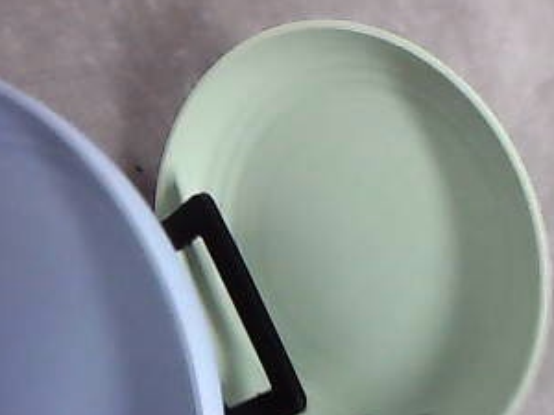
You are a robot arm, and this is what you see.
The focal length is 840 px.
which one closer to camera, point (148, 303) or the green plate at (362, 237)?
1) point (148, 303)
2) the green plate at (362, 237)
1) point (148, 303)
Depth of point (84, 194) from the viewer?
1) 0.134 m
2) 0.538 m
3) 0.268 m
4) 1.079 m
3) 0.268 m
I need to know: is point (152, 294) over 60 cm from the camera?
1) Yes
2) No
2) No
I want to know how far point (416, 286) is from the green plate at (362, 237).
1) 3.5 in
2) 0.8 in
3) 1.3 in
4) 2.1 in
3) 1.3 in
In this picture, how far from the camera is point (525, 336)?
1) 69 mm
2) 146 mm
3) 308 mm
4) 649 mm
3) 308 mm
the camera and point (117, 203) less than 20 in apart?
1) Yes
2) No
1) Yes
